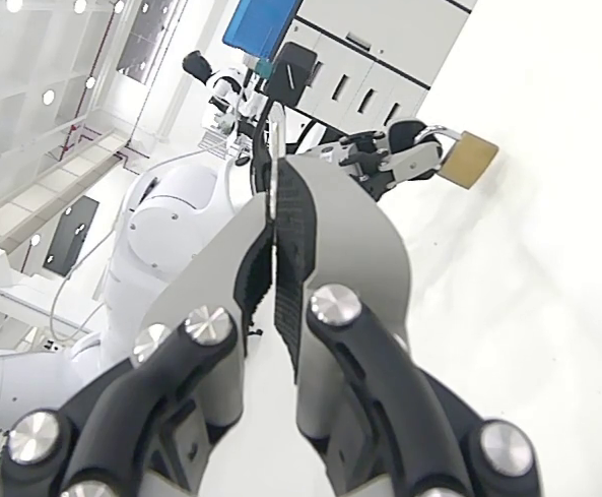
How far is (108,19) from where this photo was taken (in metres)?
5.235

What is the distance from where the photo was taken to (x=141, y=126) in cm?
553.2

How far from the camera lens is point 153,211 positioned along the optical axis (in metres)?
0.427

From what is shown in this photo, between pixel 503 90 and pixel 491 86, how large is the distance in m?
0.027

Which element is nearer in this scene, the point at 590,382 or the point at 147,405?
the point at 147,405

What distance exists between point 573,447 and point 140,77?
19.602 ft

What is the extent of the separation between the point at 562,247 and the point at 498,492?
28.3 centimetres

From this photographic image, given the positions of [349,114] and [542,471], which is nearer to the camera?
[542,471]

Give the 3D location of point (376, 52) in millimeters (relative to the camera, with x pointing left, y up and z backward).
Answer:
(-273, 726, -1804)

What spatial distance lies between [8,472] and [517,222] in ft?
1.202

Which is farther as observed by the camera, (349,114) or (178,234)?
(349,114)

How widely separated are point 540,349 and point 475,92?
29.4 centimetres

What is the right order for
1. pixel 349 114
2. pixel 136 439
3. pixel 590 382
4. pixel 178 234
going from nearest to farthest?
pixel 136 439 < pixel 590 382 < pixel 178 234 < pixel 349 114

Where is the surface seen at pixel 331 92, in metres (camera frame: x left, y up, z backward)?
(-0.108, 0.584, -1.831)

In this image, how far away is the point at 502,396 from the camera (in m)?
0.328

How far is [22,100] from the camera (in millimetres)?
4622

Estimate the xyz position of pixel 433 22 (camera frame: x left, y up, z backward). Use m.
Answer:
(-0.485, 0.828, -1.800)

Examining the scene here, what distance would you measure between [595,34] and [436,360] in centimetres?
26.5

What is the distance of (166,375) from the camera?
0.258 feet

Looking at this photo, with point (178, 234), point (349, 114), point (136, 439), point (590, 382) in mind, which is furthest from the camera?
point (349, 114)

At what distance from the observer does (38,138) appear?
506.0 centimetres

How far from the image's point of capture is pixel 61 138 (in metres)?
5.440

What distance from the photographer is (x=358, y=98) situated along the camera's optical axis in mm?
1853
